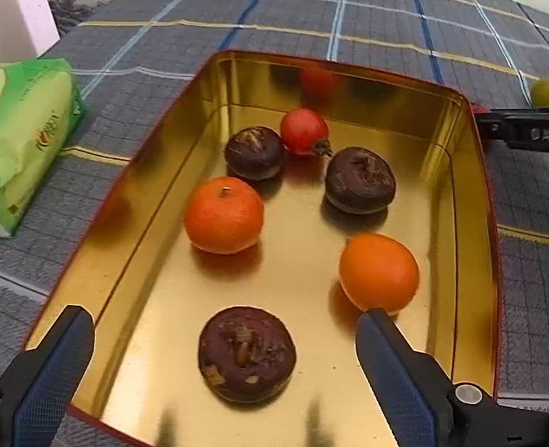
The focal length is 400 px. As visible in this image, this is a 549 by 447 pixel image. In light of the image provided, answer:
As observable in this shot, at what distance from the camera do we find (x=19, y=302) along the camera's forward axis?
0.186 meters

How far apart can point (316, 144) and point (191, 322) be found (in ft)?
0.421

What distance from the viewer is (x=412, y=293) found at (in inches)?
6.96

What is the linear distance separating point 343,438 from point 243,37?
14.01 inches

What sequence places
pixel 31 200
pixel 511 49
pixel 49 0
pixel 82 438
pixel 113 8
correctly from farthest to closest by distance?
pixel 49 0, pixel 113 8, pixel 511 49, pixel 31 200, pixel 82 438

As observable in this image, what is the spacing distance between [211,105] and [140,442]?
219 millimetres

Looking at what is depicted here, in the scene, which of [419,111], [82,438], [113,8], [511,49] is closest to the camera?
[82,438]

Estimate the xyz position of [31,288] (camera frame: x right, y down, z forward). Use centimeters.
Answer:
(-13.6, 3.9, 19.2)

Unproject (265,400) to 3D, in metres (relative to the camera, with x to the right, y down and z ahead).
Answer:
(-0.002, 0.080, 0.167)

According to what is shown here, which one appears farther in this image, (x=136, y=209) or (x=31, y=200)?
(x=31, y=200)

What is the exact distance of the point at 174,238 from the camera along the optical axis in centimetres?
21.7

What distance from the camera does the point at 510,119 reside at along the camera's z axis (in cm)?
19.3

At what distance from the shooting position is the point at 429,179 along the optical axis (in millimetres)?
251

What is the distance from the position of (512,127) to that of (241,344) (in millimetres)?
186

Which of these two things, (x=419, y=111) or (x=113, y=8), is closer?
(x=419, y=111)

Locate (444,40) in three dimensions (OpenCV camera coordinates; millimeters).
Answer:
(199, -200, 385)

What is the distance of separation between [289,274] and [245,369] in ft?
0.220

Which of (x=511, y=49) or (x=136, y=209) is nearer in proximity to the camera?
(x=136, y=209)

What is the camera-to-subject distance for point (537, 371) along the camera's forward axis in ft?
0.558

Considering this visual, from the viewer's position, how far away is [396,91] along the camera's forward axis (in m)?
0.246

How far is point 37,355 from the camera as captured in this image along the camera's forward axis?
0.252ft

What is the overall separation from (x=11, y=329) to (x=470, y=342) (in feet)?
0.757

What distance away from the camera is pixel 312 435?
158 mm
